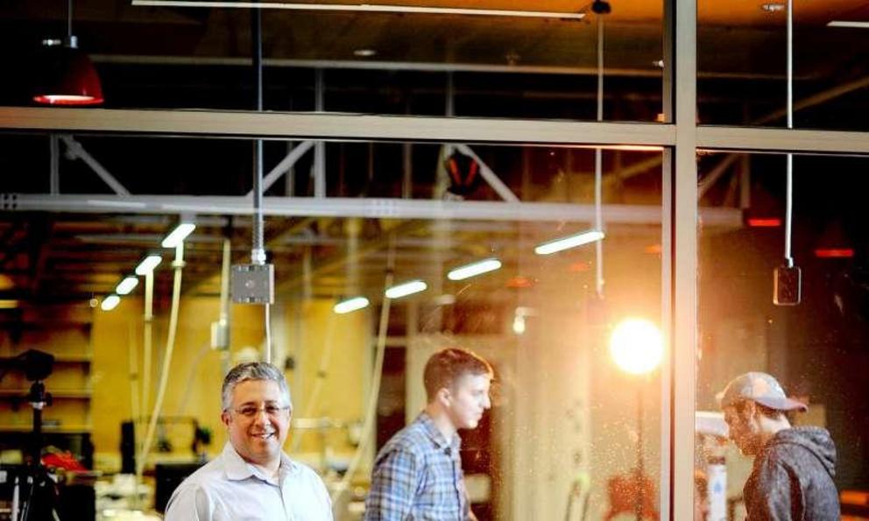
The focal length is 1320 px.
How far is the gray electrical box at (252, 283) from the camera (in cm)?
469.1
